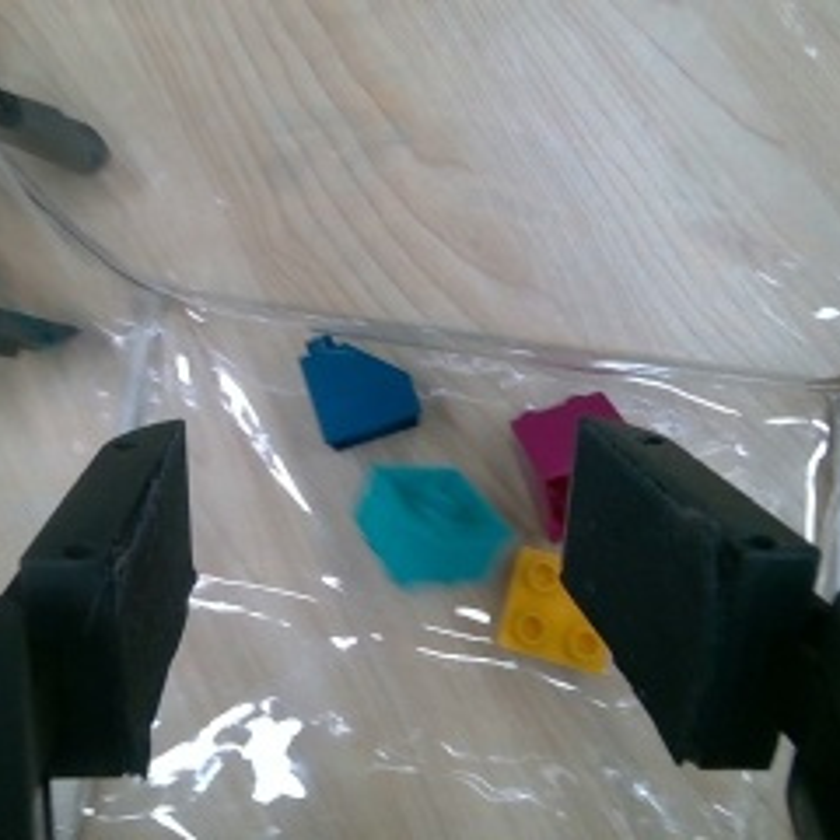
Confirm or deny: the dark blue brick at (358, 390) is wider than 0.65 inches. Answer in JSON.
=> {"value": true}
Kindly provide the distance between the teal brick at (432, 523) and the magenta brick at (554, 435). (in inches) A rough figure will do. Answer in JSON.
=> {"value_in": 2}
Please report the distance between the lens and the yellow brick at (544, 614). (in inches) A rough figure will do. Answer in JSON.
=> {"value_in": 9}
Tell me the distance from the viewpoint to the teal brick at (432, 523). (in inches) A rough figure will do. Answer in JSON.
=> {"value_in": 9}
